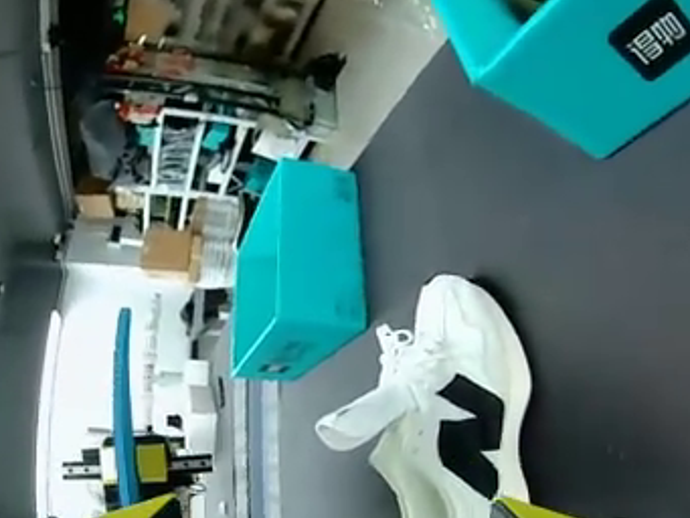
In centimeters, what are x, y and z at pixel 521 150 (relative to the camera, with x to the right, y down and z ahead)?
(17.1, -11.3, 38.8)

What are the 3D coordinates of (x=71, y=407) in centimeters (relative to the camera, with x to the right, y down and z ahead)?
(-309.2, 151.5, 385.1)

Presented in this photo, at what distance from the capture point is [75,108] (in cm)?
360.0

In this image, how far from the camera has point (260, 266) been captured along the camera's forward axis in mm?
1009

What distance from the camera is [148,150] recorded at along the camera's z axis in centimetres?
351.3

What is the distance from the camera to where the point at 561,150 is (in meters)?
0.339

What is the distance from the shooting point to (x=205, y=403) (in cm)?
207.8

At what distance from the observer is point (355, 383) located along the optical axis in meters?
0.633

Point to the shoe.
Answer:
[440, 427]

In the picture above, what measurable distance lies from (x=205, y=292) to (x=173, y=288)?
3.241ft

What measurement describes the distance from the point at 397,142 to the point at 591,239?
388 mm

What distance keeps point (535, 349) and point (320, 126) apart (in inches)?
128.37

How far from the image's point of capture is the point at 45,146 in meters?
3.557

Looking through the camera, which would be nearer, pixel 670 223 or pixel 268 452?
pixel 670 223

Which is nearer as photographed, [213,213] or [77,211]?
[213,213]

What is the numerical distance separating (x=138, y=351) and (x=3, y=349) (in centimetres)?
178.5

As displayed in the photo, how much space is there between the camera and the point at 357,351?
0.646 metres

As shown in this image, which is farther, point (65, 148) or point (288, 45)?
point (288, 45)
